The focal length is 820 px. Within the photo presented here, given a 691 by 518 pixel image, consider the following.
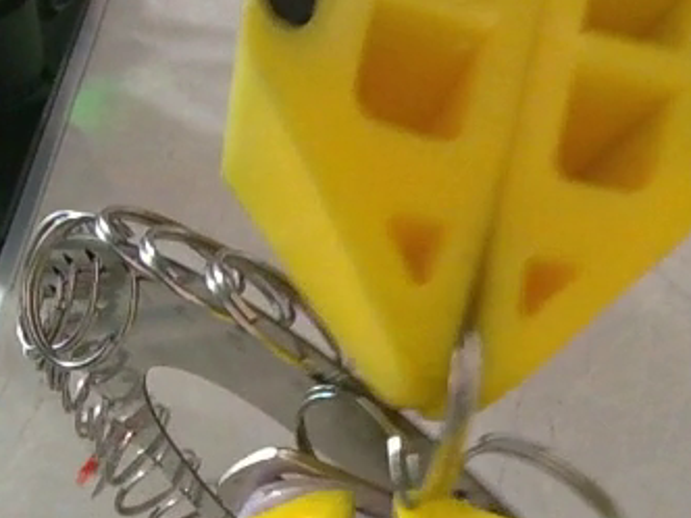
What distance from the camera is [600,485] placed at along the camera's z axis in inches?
14.05

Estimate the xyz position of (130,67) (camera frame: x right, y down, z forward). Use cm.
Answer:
(-11.9, -10.6, 45.0)

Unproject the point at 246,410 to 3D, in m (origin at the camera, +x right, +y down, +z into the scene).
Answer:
(-0.042, 0.064, 0.352)

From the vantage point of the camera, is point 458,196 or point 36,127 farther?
point 36,127

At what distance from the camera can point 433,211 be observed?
72 millimetres

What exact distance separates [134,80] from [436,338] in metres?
0.41

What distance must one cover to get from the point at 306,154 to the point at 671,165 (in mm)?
33

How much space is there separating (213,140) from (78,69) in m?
0.09

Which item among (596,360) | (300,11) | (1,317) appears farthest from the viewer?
(596,360)

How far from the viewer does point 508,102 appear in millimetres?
72

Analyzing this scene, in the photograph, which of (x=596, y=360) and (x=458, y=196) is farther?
(x=596, y=360)

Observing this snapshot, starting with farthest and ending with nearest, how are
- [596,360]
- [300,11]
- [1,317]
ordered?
[596,360] → [1,317] → [300,11]

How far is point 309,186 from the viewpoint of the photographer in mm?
70

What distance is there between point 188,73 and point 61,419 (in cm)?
20.8

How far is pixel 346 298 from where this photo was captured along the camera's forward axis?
0.242 ft

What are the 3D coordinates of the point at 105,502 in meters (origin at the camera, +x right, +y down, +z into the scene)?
(-0.093, 0.094, 0.322)

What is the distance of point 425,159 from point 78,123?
38.4 centimetres

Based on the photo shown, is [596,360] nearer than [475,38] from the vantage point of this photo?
No

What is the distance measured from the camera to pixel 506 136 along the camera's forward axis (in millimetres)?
72

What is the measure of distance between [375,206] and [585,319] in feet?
0.07

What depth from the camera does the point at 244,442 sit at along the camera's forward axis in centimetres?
34.3

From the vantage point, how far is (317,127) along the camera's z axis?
0.07 meters

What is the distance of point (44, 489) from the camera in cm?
32.1
